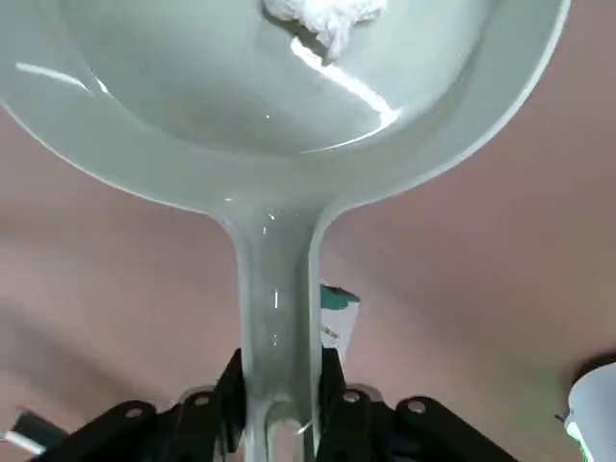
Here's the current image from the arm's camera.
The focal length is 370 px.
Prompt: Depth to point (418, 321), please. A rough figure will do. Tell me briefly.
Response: Roughly 48 centimetres.

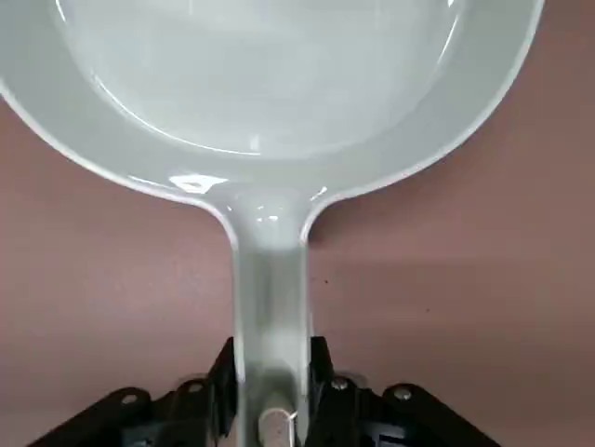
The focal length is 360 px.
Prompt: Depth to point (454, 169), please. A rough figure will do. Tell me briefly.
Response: Roughly 22 centimetres.

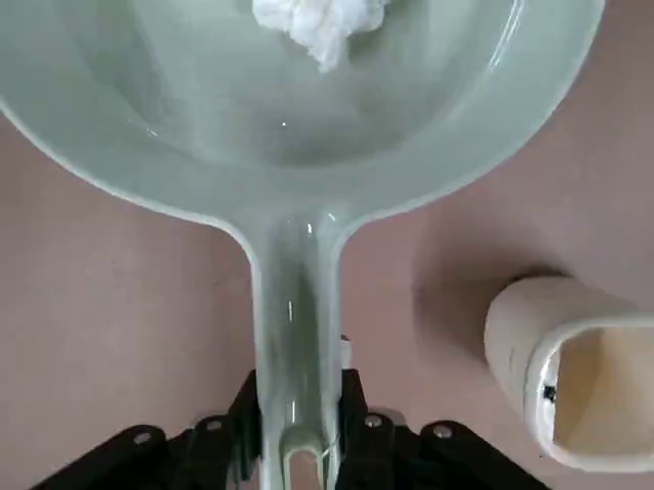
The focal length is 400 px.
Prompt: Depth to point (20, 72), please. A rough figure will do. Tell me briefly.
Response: Roughly 14 centimetres.

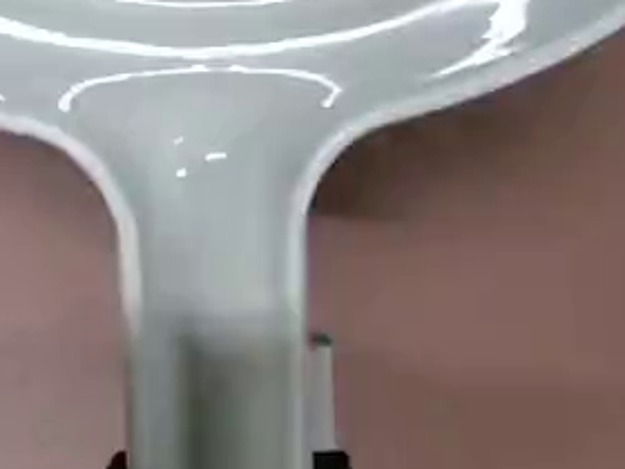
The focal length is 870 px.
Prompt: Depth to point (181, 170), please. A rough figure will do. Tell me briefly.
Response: Roughly 14 centimetres.

